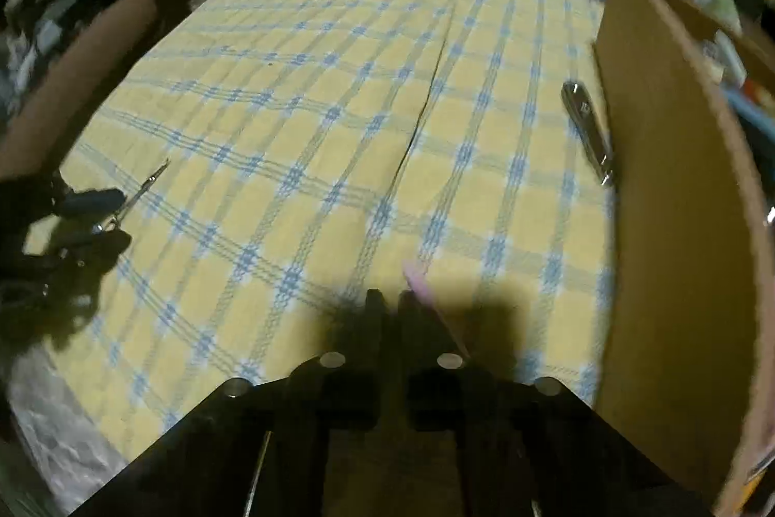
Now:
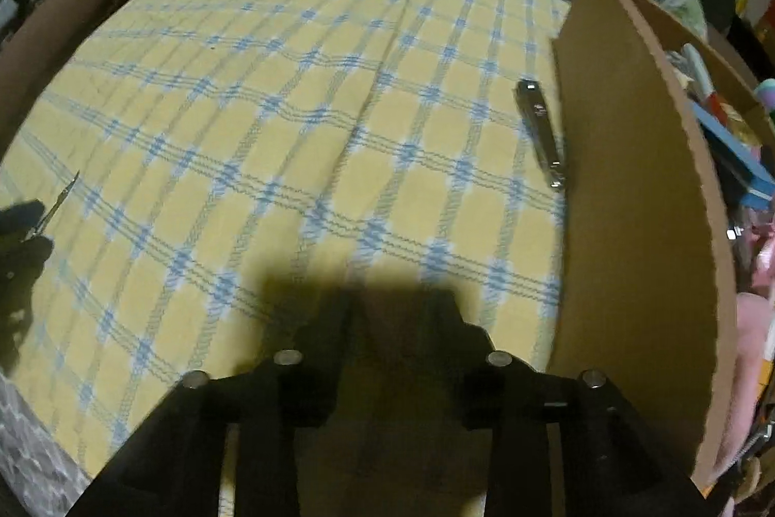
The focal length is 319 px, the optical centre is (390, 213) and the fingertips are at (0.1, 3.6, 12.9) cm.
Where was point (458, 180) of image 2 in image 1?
[513, 179]
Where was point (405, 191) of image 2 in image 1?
[463, 190]
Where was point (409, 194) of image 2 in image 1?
[468, 193]
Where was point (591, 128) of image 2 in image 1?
[634, 124]
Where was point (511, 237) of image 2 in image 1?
[565, 232]
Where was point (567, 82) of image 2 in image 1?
[609, 83]
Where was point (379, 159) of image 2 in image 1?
[438, 161]
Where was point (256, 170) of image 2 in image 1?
[321, 173]
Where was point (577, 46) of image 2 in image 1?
[615, 47]
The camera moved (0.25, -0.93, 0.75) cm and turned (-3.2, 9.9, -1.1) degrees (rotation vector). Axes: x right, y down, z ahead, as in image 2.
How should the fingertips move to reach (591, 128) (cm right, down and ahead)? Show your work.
Match in image 1: (634, 124)
Lens distortion: too large to triangulate
Depth ≈ 13.6 cm
Right of the camera ≈ 10.3 cm
Down from the camera ≈ -4.4 cm
From the fingertips = (right, down, depth) - fingertips = (10.3, -4.4, 13.6) - (0.1, 3.6, 12.9) = (10.2, -8.0, 0.7) cm
Between the fingers? no
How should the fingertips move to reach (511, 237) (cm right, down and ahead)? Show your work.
Match in image 1: (565, 232)
Lens distortion: significant, but it mostly cancels in the depth
With the camera's turn undone = (565, 232) rotated by (3.2, -9.9, 1.1) degrees = (498, 216)
Shift in y = 216 - 237 = -21 px
Pixels from centre = 216 - 213 = 3 px
Depth = (focal length × move down - pixels from centre × move ahead) / shift = (319 × (-0.93) - 3 × 0.75) / (-21) = (-296.67 - 2.25) / (-21) = -298.92 / (-21) = 14.2 cm
Right of the camera ≈ 5.7 cm
Down from the camera ≈ 1.1 cm
From the fingertips = (right, down, depth) - fingertips = (5.7, 1.1, 14.2) - (0.1, 3.6, 12.9) = (5.6, -2.5, 1.3) cm
Between the fingers? no
